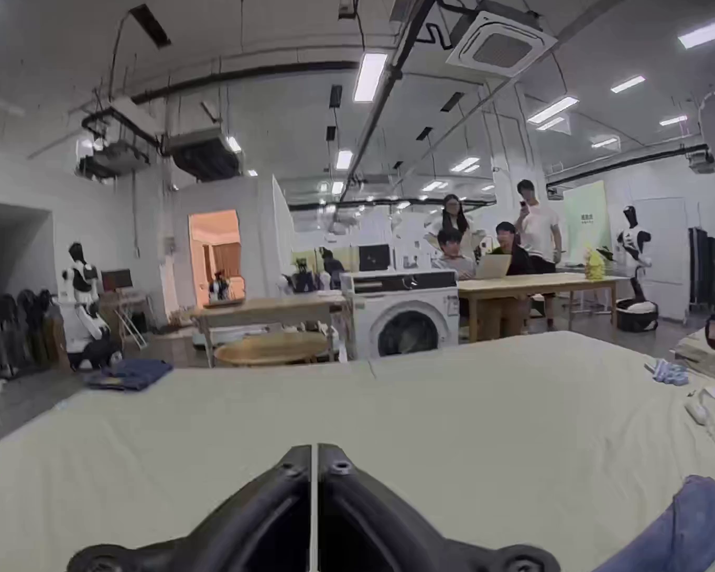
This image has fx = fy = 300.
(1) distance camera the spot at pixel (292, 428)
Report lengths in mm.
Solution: I'd say 564 millimeters.
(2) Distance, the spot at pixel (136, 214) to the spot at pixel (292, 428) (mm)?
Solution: ~6397 millimeters
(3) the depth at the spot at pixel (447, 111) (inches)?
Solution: About 304.2 inches from the camera.
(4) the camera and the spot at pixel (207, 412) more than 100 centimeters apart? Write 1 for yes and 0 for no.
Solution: 0
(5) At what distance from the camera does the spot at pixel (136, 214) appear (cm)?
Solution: The camera is 489.4 centimeters from the spot at pixel (136, 214).
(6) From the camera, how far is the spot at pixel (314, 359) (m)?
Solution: Approximately 1.701 meters.
